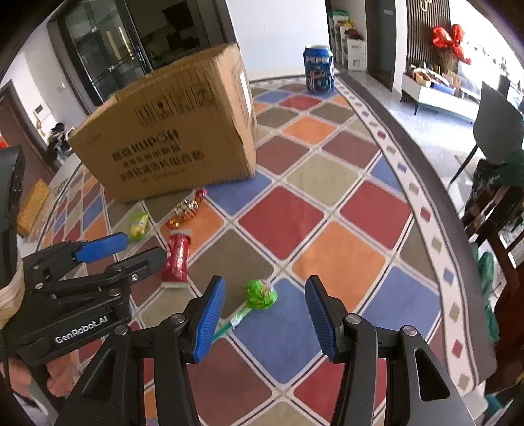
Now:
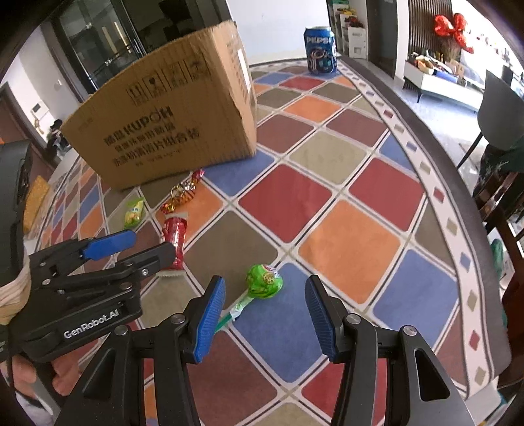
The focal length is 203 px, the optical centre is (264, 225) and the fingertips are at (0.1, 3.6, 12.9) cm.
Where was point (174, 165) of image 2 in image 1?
[178, 183]
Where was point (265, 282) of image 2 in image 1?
[262, 295]
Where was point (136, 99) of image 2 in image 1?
[145, 120]
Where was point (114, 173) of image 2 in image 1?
[120, 186]
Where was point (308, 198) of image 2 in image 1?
[302, 218]
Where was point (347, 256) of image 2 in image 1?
[337, 272]
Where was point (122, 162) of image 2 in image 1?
[129, 177]
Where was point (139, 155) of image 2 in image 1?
[145, 172]
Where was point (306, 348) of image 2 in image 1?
[298, 353]
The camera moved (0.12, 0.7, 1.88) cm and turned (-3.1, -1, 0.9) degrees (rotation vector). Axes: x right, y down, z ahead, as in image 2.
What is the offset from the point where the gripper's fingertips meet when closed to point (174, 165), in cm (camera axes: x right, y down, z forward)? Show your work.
Match in image 1: (178, 183)
Lens distortion: too large to triangulate
Estimated depth ≈ 22.0 cm
Right of the camera ≈ -11.0 cm
Down from the camera ≈ -7.3 cm
Offset = (right, down, depth) - fingertips = (-11.0, -7.3, 22.0) - (0.1, 3.6, 12.9) = (-11.1, -10.9, 9.1) cm
If I closed now, would that point be between the fingertips? no
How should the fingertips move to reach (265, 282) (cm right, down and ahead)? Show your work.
Match in image 1: (262, 295)
Lens distortion: small
Without the rotation = (262, 295) rotated by (3.1, 1, -0.9) degrees = (267, 283)
Shift in x = 267 - 265 = 2 px, too small to triangulate
Estimated depth ≈ 13.0 cm
Right of the camera ≈ 0.0 cm
Down from the camera ≈ 3.8 cm
Offset = (right, down, depth) - fingertips = (0.0, 3.8, 13.0) - (0.1, 3.6, 12.9) = (-0.1, 0.2, 0.1) cm
If I closed now, would that point be between the fingertips? yes
